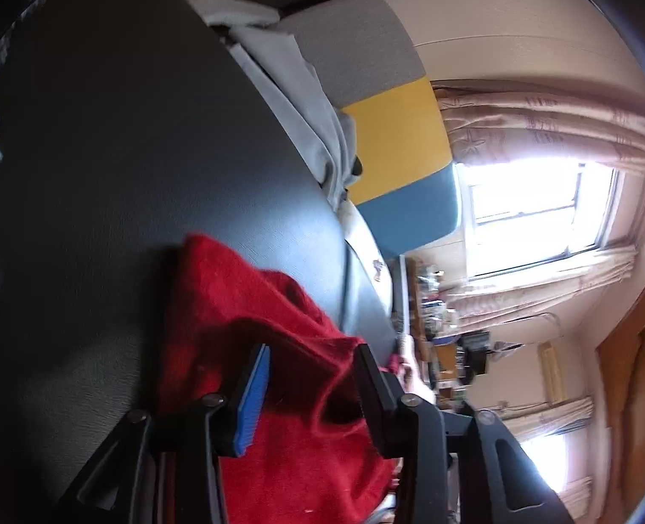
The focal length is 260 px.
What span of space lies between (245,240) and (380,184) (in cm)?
83.6

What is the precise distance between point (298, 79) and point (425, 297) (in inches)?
56.98

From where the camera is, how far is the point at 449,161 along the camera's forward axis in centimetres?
91.8

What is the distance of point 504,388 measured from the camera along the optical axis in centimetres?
236.9

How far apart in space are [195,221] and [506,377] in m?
3.585

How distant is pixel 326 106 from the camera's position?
61.2 centimetres

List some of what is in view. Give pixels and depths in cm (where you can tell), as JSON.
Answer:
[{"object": "counter", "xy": [146, 174], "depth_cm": 13.6}, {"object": "window", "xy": [528, 212]}]

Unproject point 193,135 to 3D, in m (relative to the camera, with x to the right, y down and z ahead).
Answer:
(-0.106, -0.108, 0.182)

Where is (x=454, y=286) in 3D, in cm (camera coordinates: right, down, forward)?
(101.8, 17.7, 182.7)

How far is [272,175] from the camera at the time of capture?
28.4 centimetres

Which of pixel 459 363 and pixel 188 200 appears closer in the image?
pixel 188 200

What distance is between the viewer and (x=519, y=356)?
2.454 m

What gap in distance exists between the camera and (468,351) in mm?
2399

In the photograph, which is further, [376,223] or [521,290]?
[521,290]

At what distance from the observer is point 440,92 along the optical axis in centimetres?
84.3

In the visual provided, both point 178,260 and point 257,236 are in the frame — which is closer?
point 178,260

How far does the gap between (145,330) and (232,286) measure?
6.3 centimetres

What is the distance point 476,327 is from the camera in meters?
1.765
